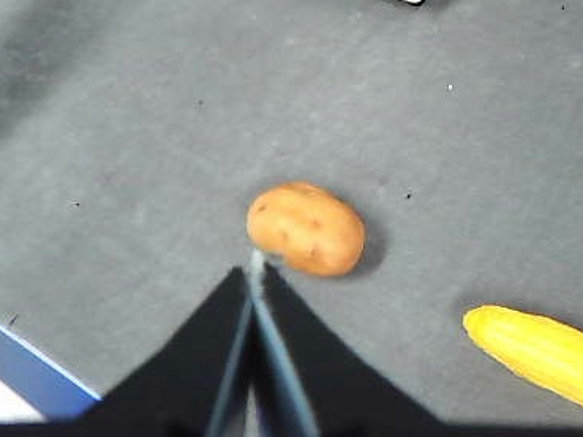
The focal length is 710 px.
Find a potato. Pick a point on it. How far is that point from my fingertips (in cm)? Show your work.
Where the fingertips would meet: pixel (255, 282), depth ≈ 13.4 cm
Potato: pixel (297, 220), depth ≈ 50.9 cm
Ahead = object depth - fingertip depth = 50.9 - 13.4 = 37.5 cm
Right of the fingertips ≈ 3.0 cm
Down from the fingertips ≈ 2.8 cm
Total distance = √(ahead² + right² + down²) = √(37.5² + 3.0² + 2.8²) = 37.7 cm
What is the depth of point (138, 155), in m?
0.64
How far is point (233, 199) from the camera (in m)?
0.59
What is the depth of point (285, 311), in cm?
10.9
